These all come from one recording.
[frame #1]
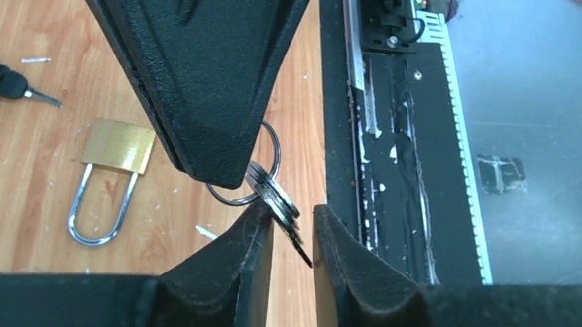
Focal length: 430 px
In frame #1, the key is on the left.
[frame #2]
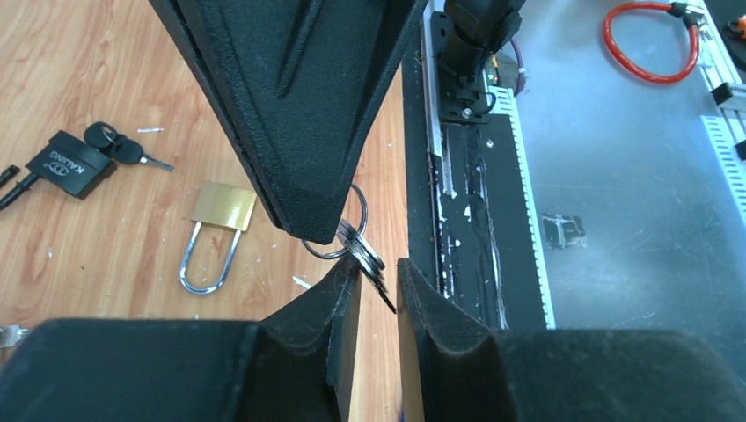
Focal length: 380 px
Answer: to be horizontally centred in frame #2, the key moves right.
